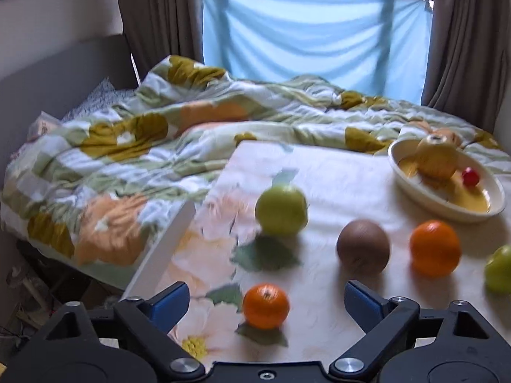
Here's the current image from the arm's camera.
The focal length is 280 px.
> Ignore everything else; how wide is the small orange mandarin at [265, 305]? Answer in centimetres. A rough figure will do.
Roughly 4 cm
